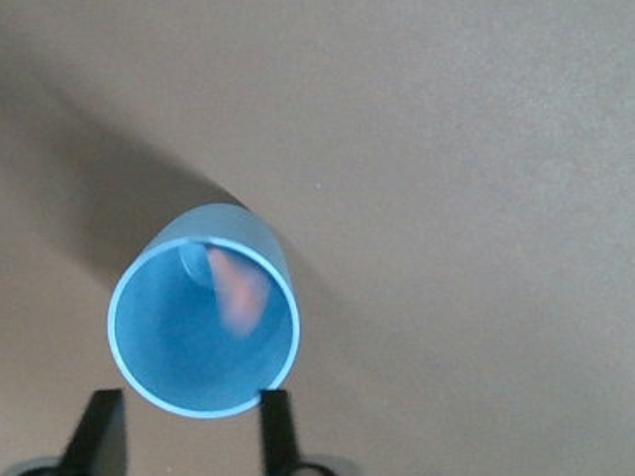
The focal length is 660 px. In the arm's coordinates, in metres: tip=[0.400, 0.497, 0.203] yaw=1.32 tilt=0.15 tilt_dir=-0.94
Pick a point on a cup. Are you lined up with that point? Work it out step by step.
Cup: at (202, 307)
Going straight down, the gripper lands at: (241, 229)
Error right in the image ≈ -0.023 m
Error up in the image ≈ -0.049 m
Image right, in the arm's axes = (cos(yaw), sin(yaw)) = (cos(1.32), sin(1.32)) = (0.248, 0.969)
Image up, in the arm's axes = (-sin(yaw), cos(yaw)) = (-0.969, 0.248)
Move = error right * image right + error up * image up = -0.023 * (0.248, 0.969) + (-0.049) * (-0.969, 0.248) = (0.042, -0.034) m
New position = tip + move = (0.400, 0.497) + (0.042, -0.034) = (0.442, 0.463) m
Distance to move = sqrt(0.042^2 + (-0.034)^2) = 0.054 m
Lined up (within 0.02 m)? 0.054 >= 0.02, so no
